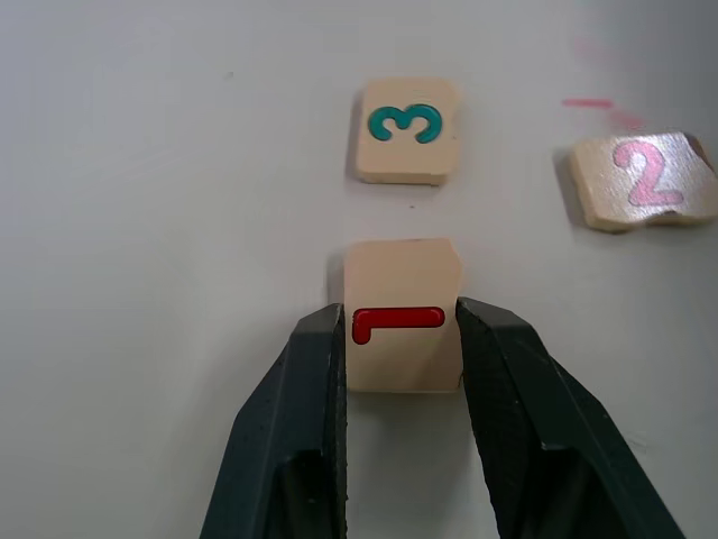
Query: Can you measure the point at (576, 405) to the point at (576, 131)? [meters] Digits only.
Result: 0.099
Query: Can you measure the point at (462, 491) to the point at (440, 446)? [meters] Digits only.
Result: 0.010
Query: Can you measure the point at (636, 149) to the point at (401, 390)? [meters] Digits only.
Result: 0.094
Query: Compare the depth of the point at (576, 131) and the point at (401, 390). Which is farther?
Result: point at (576, 131)
Query: What's the distance to the point at (576, 405) from the camera position? [meters] Digits only.
Result: 0.065
